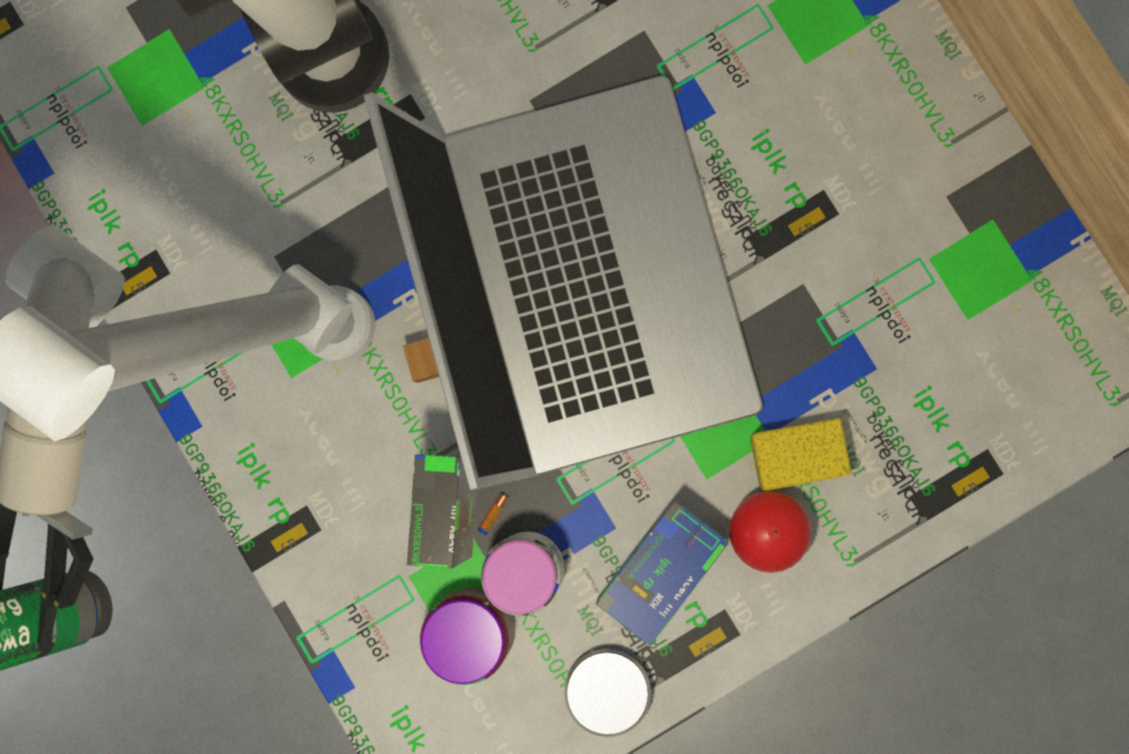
The range from the camera to point [474, 356] is 1.4 m.
Of the jar at [66, 625] and the can at [607, 691], the more distant from the viewpoint is the can.
The distance from the camera to the battery at [493, 514] is 1.5 m.
